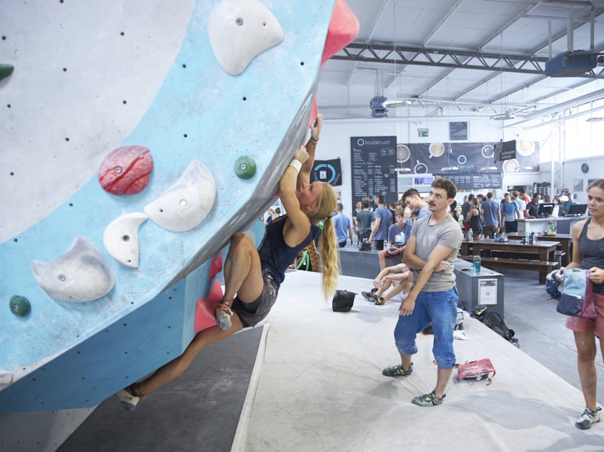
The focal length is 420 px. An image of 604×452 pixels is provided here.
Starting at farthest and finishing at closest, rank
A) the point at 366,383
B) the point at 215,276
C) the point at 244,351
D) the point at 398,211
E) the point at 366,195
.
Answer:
the point at 366,195, the point at 398,211, the point at 244,351, the point at 366,383, the point at 215,276

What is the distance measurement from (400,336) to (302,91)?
2504 mm

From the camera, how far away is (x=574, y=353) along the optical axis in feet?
14.6

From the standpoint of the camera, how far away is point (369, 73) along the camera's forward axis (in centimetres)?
1354

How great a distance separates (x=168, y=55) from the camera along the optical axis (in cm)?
158

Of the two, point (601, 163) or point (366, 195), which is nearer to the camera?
point (366, 195)

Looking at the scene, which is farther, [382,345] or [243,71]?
[382,345]

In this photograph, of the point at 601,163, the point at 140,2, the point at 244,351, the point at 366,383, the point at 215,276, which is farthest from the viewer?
the point at 601,163

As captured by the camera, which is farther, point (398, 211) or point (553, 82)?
point (553, 82)

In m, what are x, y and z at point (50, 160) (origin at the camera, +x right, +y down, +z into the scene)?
(-0.97, -0.25, 1.59)

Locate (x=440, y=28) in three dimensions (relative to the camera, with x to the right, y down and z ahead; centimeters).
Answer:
(334, -476, 1005)

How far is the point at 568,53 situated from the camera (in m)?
8.31

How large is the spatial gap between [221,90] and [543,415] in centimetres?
311

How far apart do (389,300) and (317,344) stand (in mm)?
2117

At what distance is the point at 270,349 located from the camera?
447 cm

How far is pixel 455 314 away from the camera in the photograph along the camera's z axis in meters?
3.23

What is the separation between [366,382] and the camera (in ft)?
12.0

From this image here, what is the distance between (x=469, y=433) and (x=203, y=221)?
2.40m

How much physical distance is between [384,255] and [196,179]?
532cm

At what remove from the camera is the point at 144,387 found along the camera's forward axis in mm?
2248

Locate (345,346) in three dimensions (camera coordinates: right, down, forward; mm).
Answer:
(471, 1301, 4489)

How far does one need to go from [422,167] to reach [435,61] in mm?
5821

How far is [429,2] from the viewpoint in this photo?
8625 millimetres
